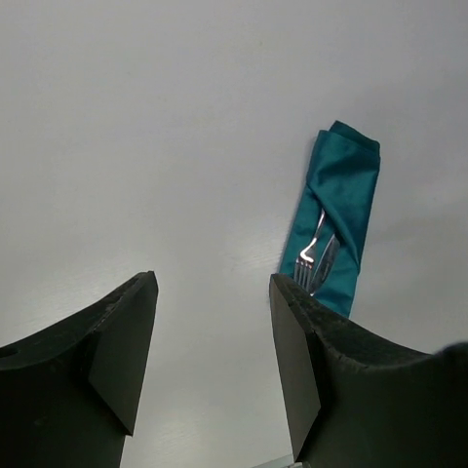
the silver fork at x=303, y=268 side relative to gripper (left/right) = right
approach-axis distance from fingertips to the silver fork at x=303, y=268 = 18 cm
